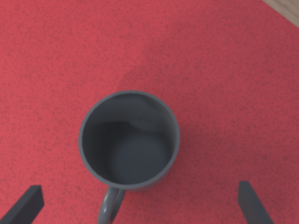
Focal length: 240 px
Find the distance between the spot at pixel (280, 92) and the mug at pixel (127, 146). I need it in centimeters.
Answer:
about 20.8cm
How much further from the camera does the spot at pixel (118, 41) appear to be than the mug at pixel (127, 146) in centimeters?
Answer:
about 5.3cm
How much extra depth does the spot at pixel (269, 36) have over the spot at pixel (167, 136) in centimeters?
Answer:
about 5.7cm
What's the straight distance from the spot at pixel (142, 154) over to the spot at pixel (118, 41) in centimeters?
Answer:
about 15.9cm
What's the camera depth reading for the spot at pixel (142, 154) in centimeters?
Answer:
about 27.9cm
